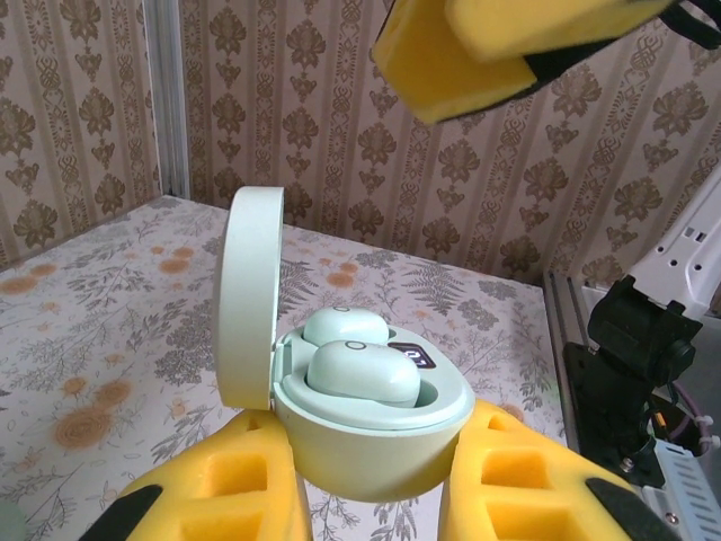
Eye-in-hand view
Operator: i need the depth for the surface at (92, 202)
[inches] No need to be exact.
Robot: It's about 28 in away.
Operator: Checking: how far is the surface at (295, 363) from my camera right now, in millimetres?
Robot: Depth: 88 mm.
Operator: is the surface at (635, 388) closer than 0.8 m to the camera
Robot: Yes
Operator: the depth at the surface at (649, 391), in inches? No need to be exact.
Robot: Maybe 18 in.
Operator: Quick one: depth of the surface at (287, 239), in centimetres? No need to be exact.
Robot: The surface at (287, 239) sits about 74 cm away.
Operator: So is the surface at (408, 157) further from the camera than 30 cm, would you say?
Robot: Yes
